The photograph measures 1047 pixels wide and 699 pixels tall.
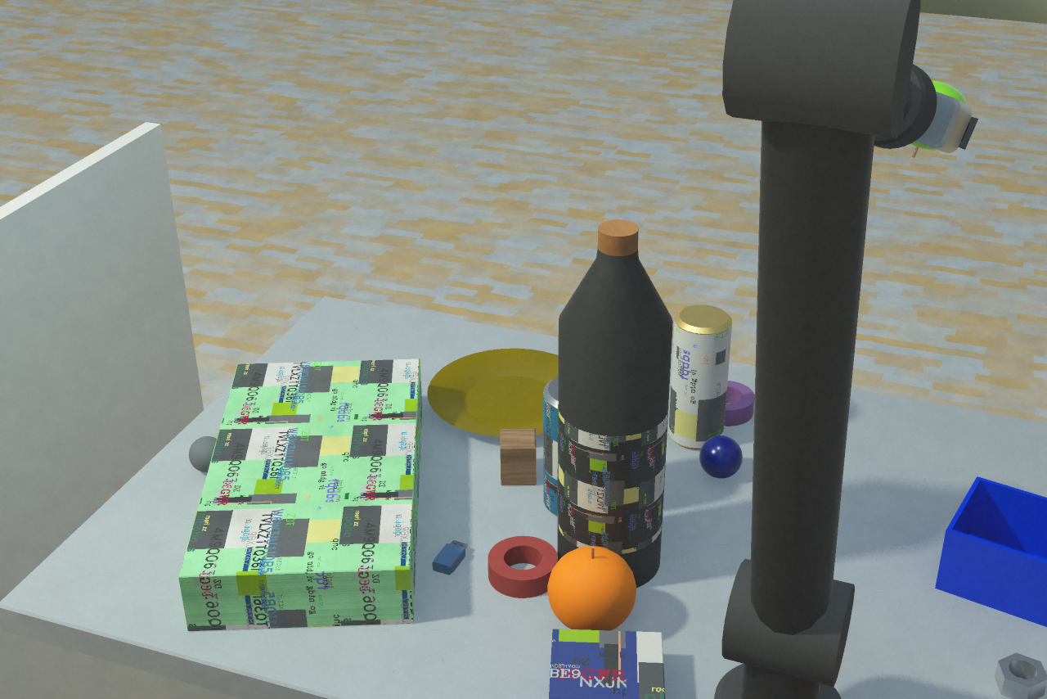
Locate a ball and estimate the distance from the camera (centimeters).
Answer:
[202, 453], 125.1 centimeters

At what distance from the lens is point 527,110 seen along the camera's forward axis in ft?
14.107

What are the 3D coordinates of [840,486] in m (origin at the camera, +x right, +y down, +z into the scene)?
(0.191, 0.083, 0.813)

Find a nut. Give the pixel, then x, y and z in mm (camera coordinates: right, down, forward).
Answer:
[1022,670], at (379, 244, 1024)

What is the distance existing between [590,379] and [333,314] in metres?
0.587

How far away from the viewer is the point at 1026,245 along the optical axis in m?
3.417

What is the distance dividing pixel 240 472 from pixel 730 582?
16.94 inches

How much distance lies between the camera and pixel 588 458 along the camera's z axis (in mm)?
1057

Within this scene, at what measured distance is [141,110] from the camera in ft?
14.206

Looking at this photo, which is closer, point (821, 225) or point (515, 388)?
point (821, 225)

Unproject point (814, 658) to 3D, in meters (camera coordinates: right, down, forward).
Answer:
(0.191, 0.203, 0.888)

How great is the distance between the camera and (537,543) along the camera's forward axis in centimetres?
114.4

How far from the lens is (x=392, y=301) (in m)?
3.183

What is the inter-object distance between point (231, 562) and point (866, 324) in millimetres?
2253

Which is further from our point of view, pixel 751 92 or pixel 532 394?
pixel 532 394

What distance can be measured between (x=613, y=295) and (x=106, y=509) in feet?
1.738

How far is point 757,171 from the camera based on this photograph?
3848 millimetres

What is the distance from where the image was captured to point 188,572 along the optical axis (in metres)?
1.057

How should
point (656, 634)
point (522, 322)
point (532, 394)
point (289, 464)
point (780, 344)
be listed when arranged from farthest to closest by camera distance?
point (522, 322) → point (532, 394) → point (289, 464) → point (656, 634) → point (780, 344)
